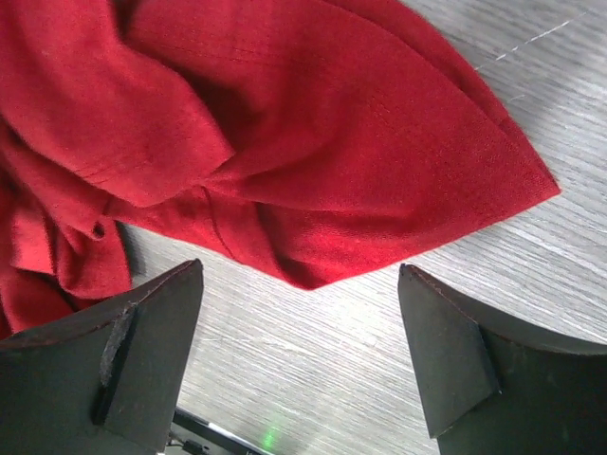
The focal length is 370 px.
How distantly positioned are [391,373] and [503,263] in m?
0.099

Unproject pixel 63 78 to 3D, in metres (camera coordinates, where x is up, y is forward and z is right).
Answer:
(0.054, 0.133, -0.087)

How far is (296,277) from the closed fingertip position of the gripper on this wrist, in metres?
0.033

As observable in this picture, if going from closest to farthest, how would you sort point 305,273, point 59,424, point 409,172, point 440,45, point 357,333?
point 59,424, point 440,45, point 409,172, point 305,273, point 357,333

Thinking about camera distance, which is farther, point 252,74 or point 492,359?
point 252,74

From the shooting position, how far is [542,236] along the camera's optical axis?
5.75 inches

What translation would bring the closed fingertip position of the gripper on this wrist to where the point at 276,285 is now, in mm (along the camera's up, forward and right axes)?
(-14, 56, -13)

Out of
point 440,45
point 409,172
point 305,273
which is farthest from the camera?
point 305,273

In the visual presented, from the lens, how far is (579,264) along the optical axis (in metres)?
0.148

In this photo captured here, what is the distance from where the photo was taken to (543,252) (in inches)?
5.89

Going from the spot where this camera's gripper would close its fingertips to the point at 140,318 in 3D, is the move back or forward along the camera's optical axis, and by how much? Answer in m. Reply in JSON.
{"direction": "back", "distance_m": 0.056}

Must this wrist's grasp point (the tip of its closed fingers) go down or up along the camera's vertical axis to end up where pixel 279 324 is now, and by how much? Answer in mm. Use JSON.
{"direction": "down", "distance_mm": 40}

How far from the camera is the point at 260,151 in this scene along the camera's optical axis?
144mm

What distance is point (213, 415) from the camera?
0.314m

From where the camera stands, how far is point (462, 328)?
0.293 feet

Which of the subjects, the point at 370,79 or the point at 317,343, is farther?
the point at 317,343

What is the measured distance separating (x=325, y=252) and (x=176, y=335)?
79 mm

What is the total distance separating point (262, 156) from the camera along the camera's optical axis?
0.145m

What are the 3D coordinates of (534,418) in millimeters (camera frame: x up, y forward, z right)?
(-33, 64, 40)

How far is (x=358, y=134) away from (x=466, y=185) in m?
0.046

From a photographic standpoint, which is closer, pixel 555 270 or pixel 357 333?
pixel 555 270

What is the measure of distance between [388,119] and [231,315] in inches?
6.06

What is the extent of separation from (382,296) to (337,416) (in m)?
0.124

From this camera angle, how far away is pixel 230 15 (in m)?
0.123

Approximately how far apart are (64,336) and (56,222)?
0.509 ft

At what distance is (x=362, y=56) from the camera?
0.126 meters

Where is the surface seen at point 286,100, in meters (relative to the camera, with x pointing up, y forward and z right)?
(0.047, 0.137, -0.007)
